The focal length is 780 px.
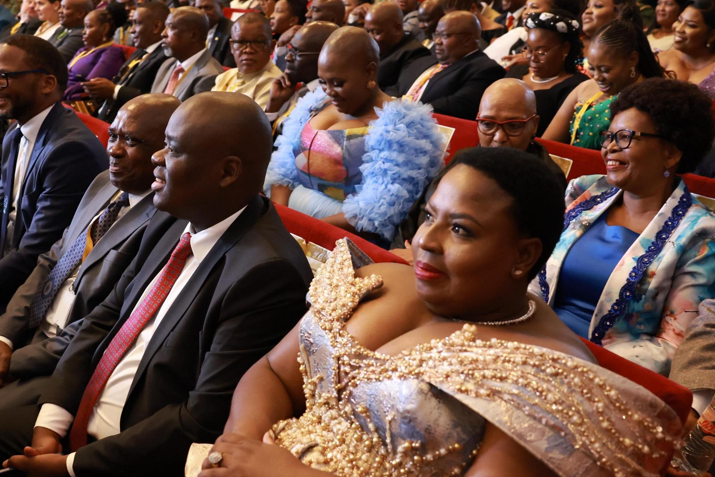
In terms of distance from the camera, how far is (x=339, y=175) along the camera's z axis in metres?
3.11

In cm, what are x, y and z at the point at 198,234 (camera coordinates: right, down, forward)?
(-41, -1, 197)

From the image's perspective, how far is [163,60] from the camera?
5.16 m

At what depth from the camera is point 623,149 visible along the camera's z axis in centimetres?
226

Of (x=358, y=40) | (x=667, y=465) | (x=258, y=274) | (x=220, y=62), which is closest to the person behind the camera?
(x=667, y=465)

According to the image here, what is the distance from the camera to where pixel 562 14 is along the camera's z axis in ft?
13.1

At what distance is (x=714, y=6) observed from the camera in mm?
4056

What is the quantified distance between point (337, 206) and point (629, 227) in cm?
117

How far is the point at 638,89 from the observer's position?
232 centimetres

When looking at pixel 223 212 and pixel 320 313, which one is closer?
pixel 320 313

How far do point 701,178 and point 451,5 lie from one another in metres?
3.69

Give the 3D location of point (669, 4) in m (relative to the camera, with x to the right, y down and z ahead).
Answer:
(2.03, -1.53, 5.31)

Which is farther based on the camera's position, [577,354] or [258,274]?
[258,274]

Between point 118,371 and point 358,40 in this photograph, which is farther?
point 358,40

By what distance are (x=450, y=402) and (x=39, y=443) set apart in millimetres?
1174

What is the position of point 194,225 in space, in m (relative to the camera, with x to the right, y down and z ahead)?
(-0.43, -0.03, 2.00)

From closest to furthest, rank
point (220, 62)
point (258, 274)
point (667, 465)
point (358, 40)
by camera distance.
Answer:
1. point (667, 465)
2. point (258, 274)
3. point (358, 40)
4. point (220, 62)

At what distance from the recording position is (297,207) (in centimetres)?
322

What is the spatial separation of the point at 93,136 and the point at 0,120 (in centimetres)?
71

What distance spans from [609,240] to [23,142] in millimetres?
2249

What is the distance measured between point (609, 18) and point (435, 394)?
3.96 meters

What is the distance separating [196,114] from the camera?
1928 millimetres

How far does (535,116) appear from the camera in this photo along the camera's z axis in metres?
2.79
